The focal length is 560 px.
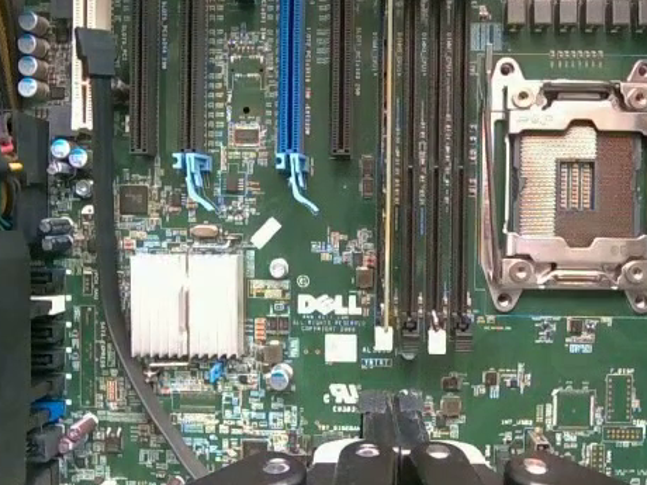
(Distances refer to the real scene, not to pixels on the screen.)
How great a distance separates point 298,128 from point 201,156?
4.0cm

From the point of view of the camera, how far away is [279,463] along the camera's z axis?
0.102m

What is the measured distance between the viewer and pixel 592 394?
0.223 metres

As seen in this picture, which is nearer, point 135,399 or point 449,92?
point 449,92

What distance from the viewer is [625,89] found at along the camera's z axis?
0.211 m

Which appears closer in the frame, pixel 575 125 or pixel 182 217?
pixel 575 125

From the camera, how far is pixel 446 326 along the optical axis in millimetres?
222

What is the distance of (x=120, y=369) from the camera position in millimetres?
242

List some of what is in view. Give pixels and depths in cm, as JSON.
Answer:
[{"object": "silver heatsink", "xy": [189, 302], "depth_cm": 22.8}, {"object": "processor socket", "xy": [578, 186], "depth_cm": 21.8}]

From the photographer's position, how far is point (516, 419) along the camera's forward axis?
0.226 metres

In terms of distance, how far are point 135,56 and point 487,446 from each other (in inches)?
8.45

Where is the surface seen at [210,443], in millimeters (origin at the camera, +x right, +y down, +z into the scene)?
(-47, 85, 239)

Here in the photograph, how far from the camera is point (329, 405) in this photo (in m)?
0.233

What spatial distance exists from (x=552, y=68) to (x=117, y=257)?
19.7 cm

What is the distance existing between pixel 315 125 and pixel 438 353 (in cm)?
10.7

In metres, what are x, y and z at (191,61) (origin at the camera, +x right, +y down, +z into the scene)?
(-0.053, -0.073, 0.224)

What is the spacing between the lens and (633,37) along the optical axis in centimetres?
21.5
